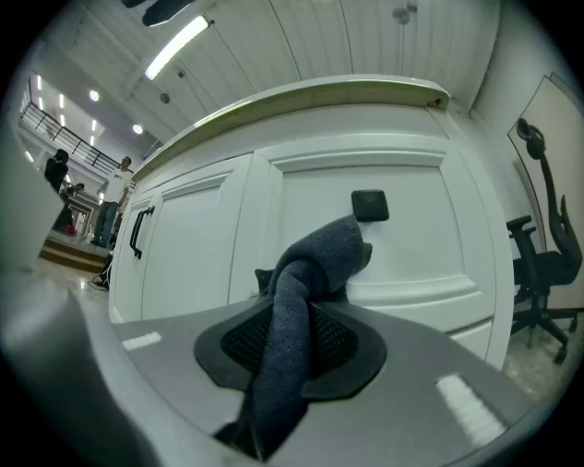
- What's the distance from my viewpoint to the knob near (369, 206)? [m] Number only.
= 0.102
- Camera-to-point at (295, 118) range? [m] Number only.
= 0.179
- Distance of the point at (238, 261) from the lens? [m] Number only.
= 0.137
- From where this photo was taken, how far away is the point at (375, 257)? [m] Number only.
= 0.106
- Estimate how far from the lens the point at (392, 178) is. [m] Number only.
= 0.117
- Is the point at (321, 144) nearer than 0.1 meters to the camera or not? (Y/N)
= N.
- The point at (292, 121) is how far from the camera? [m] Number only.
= 0.178
